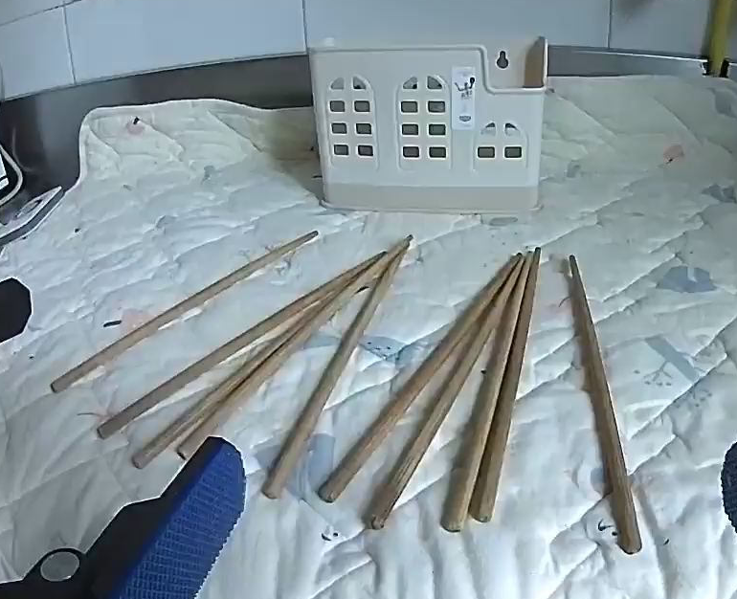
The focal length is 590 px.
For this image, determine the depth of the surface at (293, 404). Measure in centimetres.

31.6 cm

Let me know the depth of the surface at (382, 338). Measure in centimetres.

35.6 cm

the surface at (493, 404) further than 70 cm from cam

no

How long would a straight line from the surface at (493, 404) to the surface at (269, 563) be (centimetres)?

13.6 cm

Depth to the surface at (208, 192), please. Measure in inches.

22.9 in

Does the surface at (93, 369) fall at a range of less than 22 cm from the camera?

no

